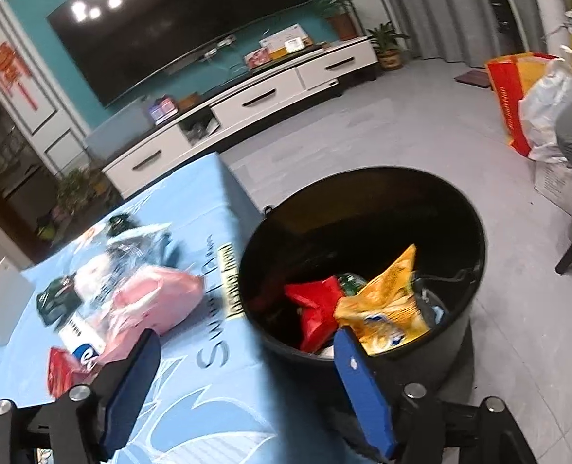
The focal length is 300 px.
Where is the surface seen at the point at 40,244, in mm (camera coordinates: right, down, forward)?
(-2594, 76, 2408)

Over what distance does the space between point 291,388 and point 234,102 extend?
6.072ft

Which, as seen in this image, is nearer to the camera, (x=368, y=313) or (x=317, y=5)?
(x=368, y=313)

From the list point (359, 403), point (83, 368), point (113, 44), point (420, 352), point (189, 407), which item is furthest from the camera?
point (113, 44)

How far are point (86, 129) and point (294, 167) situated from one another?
64.42 inches

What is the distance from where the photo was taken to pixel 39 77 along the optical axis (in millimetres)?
1421

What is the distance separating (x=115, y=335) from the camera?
216 mm

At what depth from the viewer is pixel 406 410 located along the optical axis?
0.066 m

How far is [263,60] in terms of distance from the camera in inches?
74.53

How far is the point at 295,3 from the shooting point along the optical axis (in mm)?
1681

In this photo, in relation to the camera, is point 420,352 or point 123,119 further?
point 123,119

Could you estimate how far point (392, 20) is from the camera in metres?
1.905

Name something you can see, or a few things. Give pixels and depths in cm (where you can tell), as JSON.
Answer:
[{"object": "TV cabinet", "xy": [254, 100], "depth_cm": 179.0}, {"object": "black bin", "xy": [361, 260], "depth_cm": 37.6}, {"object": "yellow packet", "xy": [388, 304]}, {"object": "red packet", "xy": [312, 311], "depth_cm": 32.9}]

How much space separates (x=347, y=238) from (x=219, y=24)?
199.1 centimetres

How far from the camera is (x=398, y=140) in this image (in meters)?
1.194

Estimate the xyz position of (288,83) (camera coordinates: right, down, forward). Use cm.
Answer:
(3.6, -96.4, 178.4)

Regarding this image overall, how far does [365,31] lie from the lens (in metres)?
1.923

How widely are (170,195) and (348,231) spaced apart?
1.107ft
